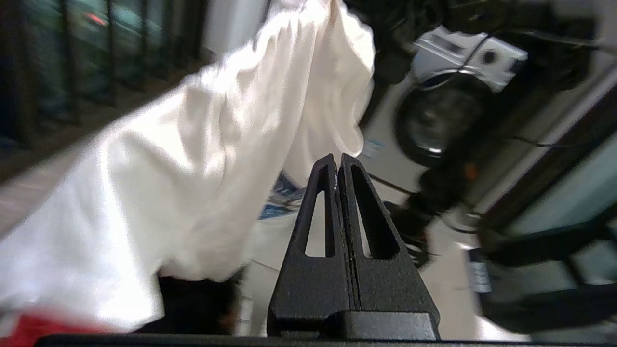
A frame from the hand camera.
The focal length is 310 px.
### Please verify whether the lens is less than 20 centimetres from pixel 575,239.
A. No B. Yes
A.

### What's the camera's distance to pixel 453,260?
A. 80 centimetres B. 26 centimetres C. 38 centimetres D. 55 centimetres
C.

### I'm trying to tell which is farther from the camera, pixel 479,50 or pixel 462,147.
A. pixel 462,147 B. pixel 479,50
B.

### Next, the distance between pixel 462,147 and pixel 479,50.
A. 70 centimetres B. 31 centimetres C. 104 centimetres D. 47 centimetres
A.

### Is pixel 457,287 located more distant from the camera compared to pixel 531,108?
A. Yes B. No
B.

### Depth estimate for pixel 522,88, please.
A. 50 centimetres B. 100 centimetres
A.

